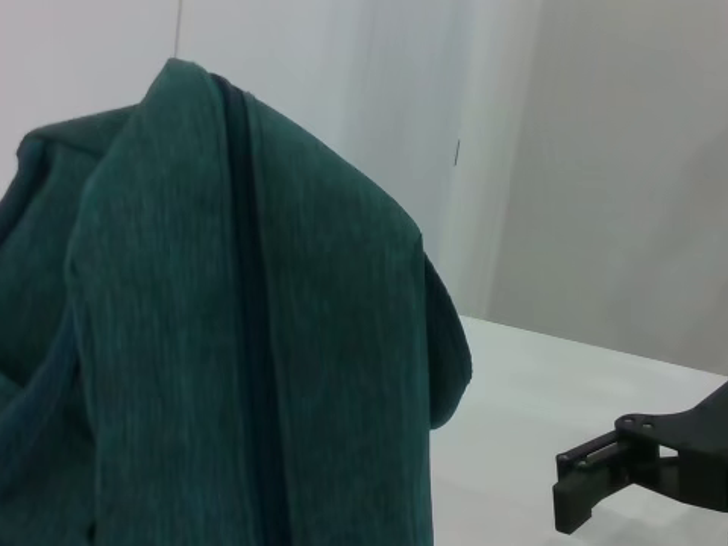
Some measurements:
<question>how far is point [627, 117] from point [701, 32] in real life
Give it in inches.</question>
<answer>approximately 7 inches</answer>
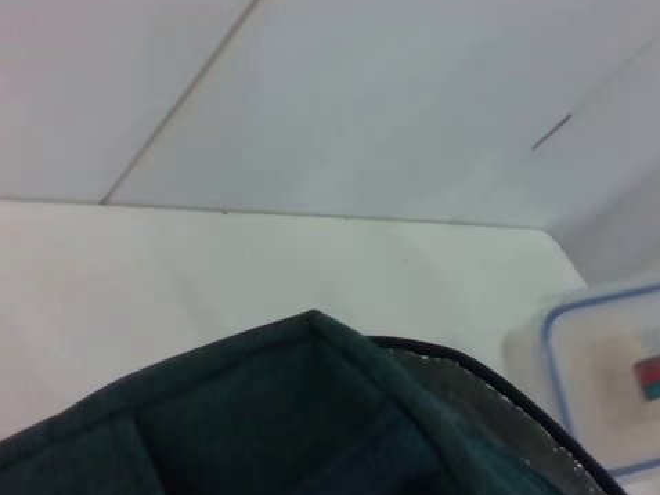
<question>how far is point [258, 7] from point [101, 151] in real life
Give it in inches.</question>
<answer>approximately 4 inches</answer>
